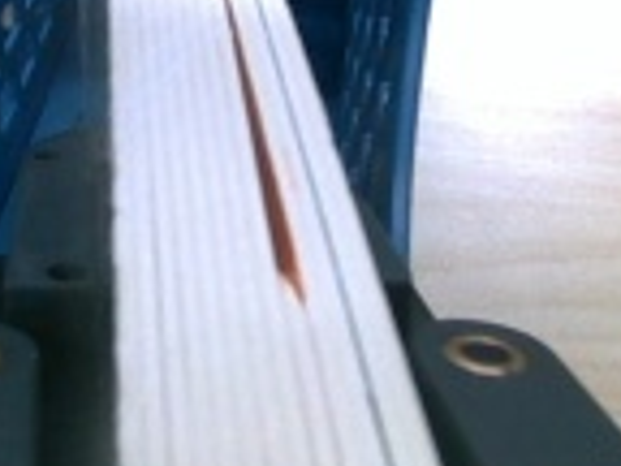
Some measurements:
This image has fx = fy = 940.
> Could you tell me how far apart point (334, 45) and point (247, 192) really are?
20.7 cm.
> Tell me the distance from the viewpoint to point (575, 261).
24.5 cm.
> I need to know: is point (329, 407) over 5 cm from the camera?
Yes.
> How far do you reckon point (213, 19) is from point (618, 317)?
16.5 cm.
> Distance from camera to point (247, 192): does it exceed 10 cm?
No.
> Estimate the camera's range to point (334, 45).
28.0 cm.
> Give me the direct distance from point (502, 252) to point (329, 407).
18.4 cm.
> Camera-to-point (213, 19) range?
9.6 cm.
